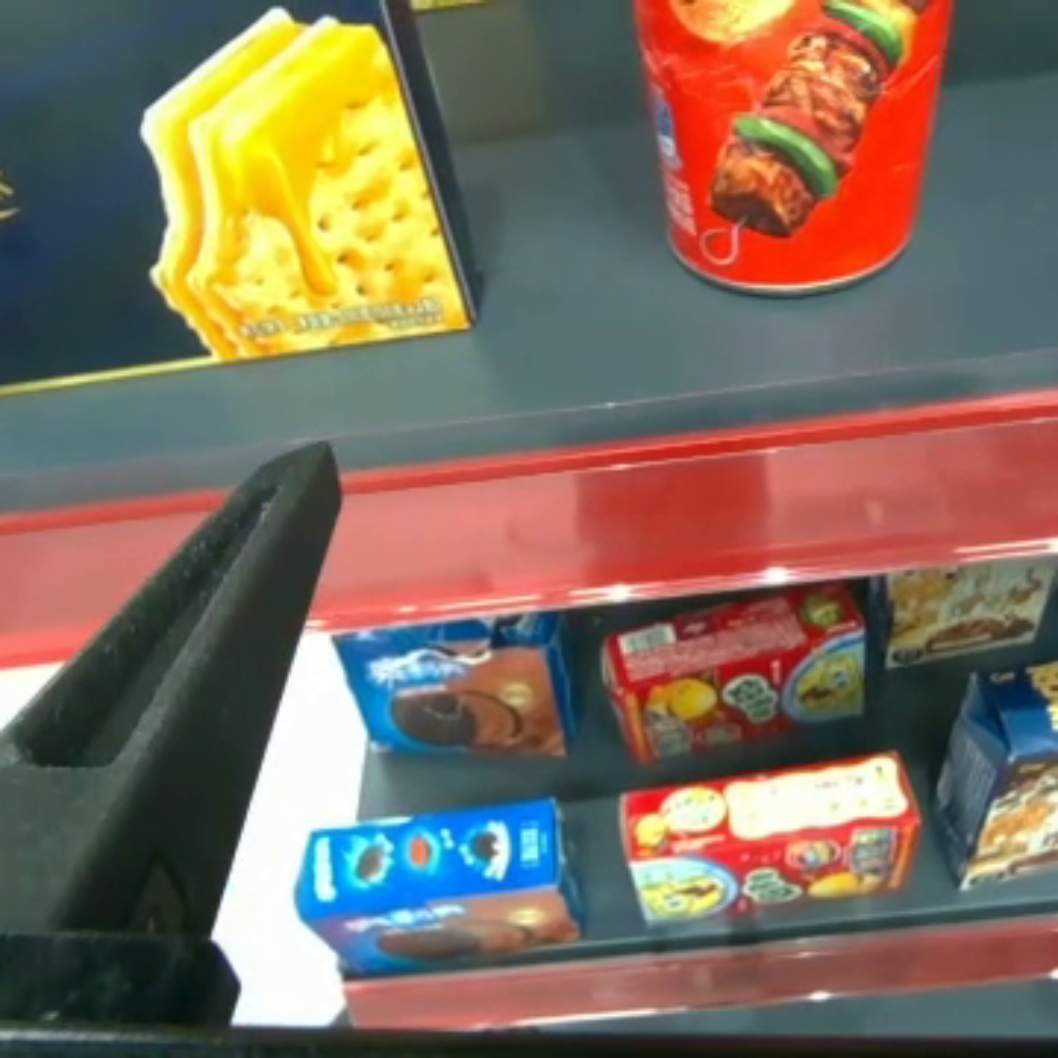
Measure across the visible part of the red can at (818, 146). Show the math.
True size ≈ 6.3 cm
Edges: (659, 146), (927, 146)
Apparent size = 927 − 659 = 268 px
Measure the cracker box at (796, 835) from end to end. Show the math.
True size ≈ 14.2 cm
Edges: (629, 861), (917, 818)
Apparent size = √((917 − 629)² + (861 − 818)²) = 291 px
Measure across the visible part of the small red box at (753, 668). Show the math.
True size ≈ 14.2 cm
Edges: (612, 699), (862, 645)
Apparent size = √((862 − 612)² + (699 − 645)²) = 256 px
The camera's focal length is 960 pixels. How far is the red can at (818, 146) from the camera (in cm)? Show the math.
Depth = focal length × true size ÷ apparent size = 960 × 6.3 ÷ 268 = 22.6 cm
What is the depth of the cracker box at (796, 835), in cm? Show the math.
Depth = focal length × true size ÷ apparent size = 960 × 14.2 ÷ 291 = 46.8 cm
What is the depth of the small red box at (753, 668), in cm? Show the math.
Depth = focal length × true size ÷ apparent size = 960 × 14.2 ÷ 256 = 53.2 cm
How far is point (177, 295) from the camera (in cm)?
24.0
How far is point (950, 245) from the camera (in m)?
0.255
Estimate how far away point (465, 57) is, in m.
0.347
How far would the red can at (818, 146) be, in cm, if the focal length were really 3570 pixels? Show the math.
Depth = focal length × true size ÷ apparent size = 3570 × 6.3 ÷ 268 = 83.9 cm
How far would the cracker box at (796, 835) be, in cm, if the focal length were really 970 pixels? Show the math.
Depth = focal length × true size ÷ apparent size = 970 × 14.2 ÷ 291 = 47.3 cm
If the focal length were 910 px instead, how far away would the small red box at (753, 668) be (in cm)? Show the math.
Depth = focal length × true size ÷ apparent size = 910 × 14.2 ÷ 256 = 50.5 cm
